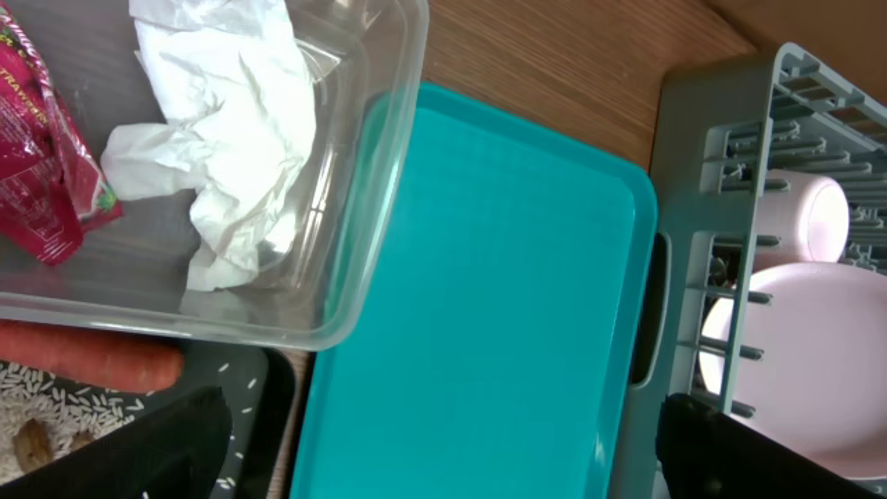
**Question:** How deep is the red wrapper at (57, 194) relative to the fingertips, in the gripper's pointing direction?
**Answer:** Looks like 13.4 cm.

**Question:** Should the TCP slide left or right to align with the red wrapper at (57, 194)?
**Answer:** Left, no doubt.

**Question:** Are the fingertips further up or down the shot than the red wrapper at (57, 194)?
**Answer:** In the shot, the fingertips appear further down.

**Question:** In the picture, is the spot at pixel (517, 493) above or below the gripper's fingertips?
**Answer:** The spot at pixel (517, 493) appears below the gripper's fingertips in the picture.

